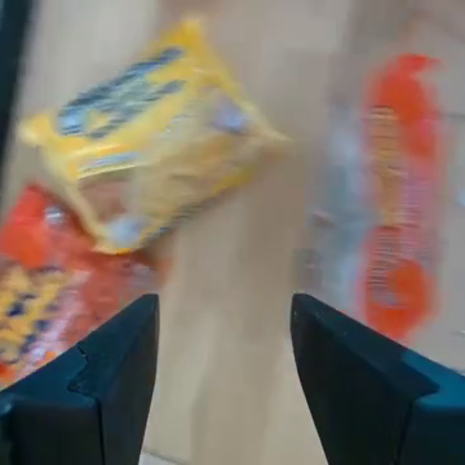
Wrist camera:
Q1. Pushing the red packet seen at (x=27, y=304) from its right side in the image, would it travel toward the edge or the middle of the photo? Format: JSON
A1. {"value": "the edge"}

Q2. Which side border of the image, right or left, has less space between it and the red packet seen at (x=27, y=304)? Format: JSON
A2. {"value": "left"}

